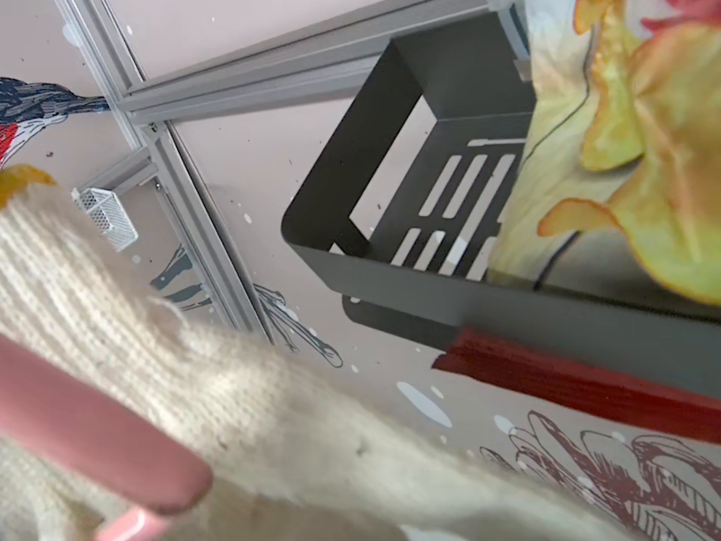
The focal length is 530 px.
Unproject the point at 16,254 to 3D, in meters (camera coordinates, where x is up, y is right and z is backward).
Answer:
(0.003, -0.060, -0.081)

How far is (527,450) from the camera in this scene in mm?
541

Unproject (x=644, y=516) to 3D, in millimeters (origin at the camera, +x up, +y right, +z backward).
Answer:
(-178, 206, -487)

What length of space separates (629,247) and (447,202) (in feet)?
0.434

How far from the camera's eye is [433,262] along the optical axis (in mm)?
272

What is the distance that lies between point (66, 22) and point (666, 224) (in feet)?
1.956

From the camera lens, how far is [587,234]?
174mm

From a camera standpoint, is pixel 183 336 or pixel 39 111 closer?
pixel 183 336

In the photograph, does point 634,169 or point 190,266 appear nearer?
point 634,169

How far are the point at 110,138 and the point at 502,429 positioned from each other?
50.7cm

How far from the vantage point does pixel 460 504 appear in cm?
10.0

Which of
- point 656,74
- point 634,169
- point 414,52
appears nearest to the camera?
point 656,74

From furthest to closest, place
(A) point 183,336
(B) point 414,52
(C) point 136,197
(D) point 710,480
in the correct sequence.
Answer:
(C) point 136,197, (D) point 710,480, (B) point 414,52, (A) point 183,336

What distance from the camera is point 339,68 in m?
0.348

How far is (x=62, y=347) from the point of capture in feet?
0.272

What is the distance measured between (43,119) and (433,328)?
0.510m

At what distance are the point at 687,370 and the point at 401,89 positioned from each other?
188mm

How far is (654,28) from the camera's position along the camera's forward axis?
5.64 inches

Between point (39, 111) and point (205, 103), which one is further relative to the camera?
point (39, 111)

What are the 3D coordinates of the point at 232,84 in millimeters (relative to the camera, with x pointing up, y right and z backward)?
(140, -103, -421)

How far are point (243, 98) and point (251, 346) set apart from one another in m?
0.368

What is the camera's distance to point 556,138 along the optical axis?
20.8 cm

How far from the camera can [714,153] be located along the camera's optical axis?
5.73 inches
